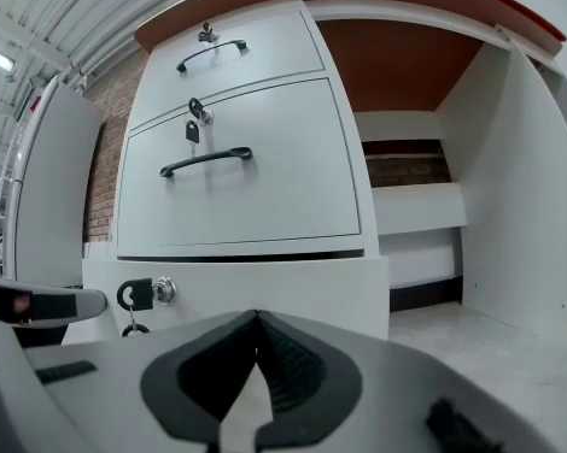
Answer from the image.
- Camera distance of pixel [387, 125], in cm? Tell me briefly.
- Its depth is about 56.7 cm.
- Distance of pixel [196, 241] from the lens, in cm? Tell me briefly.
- 17.3 cm from the camera.
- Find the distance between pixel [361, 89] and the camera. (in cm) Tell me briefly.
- 46.4 cm.
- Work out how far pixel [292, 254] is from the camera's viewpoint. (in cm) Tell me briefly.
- The depth is 16.3 cm.
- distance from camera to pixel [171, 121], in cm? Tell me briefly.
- Roughly 19.6 cm from the viewpoint.
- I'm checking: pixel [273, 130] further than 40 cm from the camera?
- no
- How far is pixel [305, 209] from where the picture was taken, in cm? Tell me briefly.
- Approximately 16.1 cm.
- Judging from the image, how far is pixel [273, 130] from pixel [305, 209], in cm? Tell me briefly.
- Looks like 8.8 cm.
